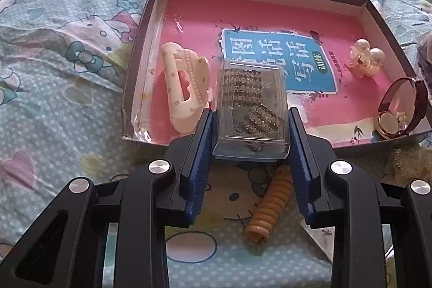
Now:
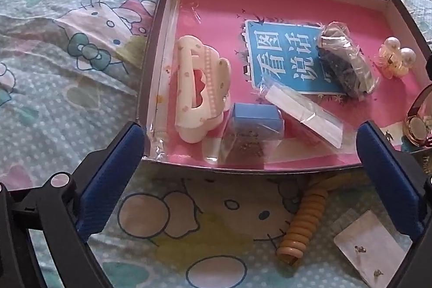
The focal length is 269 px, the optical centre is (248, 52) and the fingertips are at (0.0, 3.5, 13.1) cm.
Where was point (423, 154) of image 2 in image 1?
[392, 146]
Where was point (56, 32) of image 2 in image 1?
[56, 41]
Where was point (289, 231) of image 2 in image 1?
[256, 212]
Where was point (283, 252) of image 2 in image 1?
[250, 230]
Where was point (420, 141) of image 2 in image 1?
[390, 135]
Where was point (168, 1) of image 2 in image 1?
[153, 14]
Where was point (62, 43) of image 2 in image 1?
[62, 50]
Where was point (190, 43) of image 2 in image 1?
[172, 49]
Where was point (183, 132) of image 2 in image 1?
[175, 122]
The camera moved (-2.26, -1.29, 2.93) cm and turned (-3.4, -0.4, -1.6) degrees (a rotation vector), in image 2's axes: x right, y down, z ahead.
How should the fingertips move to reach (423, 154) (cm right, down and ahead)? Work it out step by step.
Match in image 1: (392, 146)
Lens distortion: too large to triangulate
Depth by eye: about 19.4 cm
Right of the camera: about 16.0 cm
Down from the camera: about 9.2 cm
Offset = (right, down, depth) - fingertips = (16.0, 9.2, 19.4) - (0.0, 3.5, 13.1) = (16.0, 5.7, 6.3) cm
Would closing now pinch that exact spot? no
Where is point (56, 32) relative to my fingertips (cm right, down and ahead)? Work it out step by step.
Match in image 1: (56, 41)
Lens distortion: too large to triangulate
Depth by eye: about 19.2 cm
Right of the camera: about -16.9 cm
Down from the camera: about -1.7 cm
Offset = (right, down, depth) - fingertips = (-16.9, -1.7, 19.2) - (0.0, 3.5, 13.1) = (-16.9, -5.2, 6.1) cm
Would closing now pinch that exact spot? no
